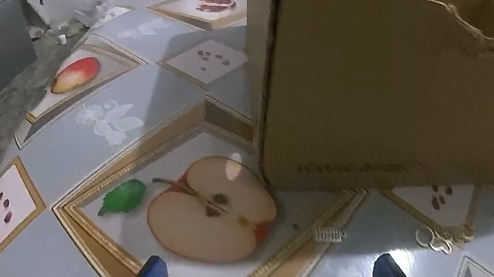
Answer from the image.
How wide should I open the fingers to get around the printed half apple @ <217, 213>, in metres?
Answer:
0.063 m
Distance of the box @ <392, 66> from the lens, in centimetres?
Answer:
9.4 cm
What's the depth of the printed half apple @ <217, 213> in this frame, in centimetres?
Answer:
15.0 cm
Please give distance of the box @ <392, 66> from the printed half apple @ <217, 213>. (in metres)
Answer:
0.109 m
